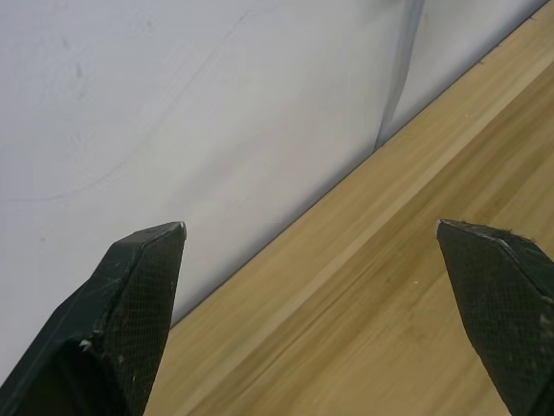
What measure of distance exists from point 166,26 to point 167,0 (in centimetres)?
1.2

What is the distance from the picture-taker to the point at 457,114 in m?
0.357

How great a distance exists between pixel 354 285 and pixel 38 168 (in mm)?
199

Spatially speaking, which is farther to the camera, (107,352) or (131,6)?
(131,6)

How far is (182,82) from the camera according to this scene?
216 millimetres

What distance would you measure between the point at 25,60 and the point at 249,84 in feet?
0.435

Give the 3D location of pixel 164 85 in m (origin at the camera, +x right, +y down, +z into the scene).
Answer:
(-0.063, -0.068, 0.209)

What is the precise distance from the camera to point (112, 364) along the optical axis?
6.3 centimetres

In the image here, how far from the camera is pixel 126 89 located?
0.195 m

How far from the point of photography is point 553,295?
64 mm

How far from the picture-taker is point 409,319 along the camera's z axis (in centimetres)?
23.7

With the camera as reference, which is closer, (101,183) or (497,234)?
(497,234)

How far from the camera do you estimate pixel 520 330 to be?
70 mm

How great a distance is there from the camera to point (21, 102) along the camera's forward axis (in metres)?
0.164

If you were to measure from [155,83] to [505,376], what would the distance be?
199 mm

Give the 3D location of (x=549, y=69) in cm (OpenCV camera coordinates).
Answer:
(28.1, -14.3, 38.0)

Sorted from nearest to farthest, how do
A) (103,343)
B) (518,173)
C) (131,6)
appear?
(103,343) < (131,6) < (518,173)

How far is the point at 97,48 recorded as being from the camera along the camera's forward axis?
0.174 m

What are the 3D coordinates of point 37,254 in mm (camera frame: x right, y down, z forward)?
(-134, 26, 210)

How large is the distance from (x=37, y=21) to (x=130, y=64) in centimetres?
4.4

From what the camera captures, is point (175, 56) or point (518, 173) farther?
point (518, 173)

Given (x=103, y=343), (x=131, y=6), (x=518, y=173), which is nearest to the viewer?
(x=103, y=343)

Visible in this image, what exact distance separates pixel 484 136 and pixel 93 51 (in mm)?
322
